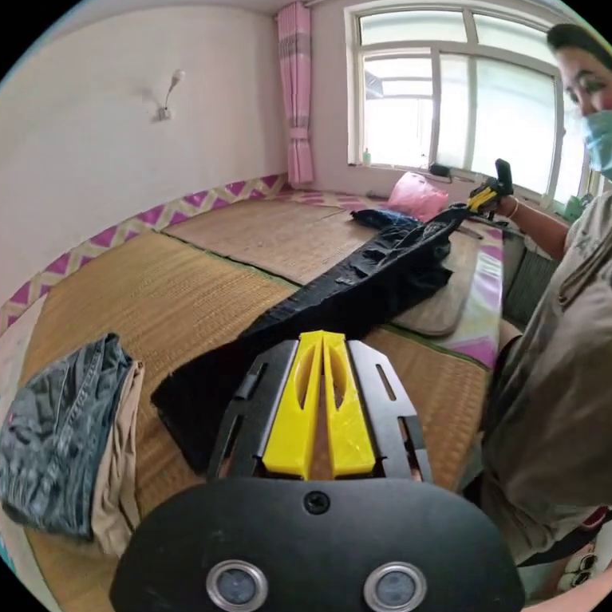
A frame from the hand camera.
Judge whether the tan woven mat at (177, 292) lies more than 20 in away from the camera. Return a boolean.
True
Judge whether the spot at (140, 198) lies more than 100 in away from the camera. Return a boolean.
False
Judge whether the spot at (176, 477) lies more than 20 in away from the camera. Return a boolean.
False
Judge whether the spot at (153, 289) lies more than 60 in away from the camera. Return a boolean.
False
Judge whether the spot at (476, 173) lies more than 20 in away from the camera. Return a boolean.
True
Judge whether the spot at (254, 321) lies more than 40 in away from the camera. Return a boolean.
False
